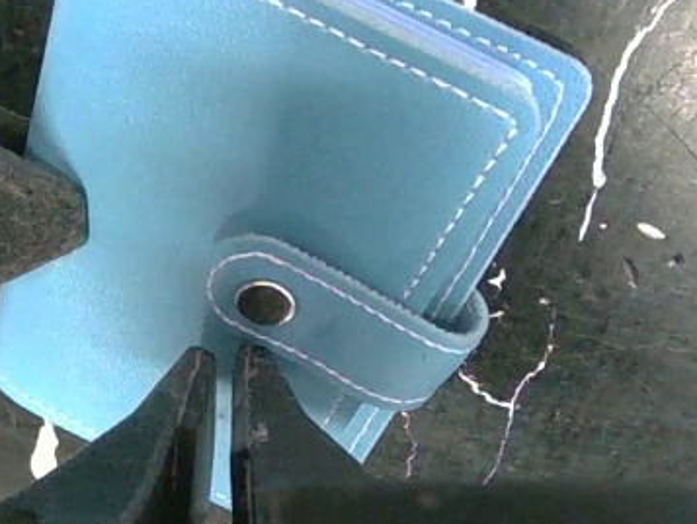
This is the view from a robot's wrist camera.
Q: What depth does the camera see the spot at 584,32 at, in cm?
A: 12.6
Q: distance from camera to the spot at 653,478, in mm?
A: 166
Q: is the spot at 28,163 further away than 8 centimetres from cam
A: yes
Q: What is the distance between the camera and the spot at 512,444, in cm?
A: 17.0
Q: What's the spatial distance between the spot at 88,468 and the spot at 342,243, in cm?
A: 5.8
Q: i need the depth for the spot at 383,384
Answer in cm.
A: 14.5
